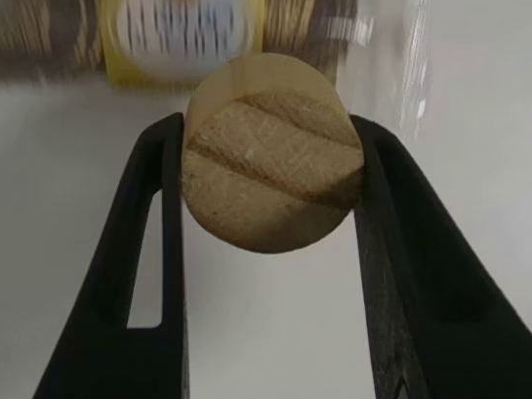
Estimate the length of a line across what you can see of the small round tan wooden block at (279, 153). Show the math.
True size ≈ 3.2 cm
Edge pixels: (183, 147), (364, 159)
Size in the image = √((364 - 183)² + (159 - 147)²) = 181 px
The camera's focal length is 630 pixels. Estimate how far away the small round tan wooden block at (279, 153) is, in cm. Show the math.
Distance = focal length × true size / size in the image = 630 × 3.2 / 181 = 11.1 cm
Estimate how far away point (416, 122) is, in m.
0.19
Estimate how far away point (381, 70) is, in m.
0.19
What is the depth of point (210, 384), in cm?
20.0
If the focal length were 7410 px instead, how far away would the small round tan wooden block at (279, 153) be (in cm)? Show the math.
Distance = focal length × true size / size in the image = 7410 × 3.2 / 181 = 131.0 cm
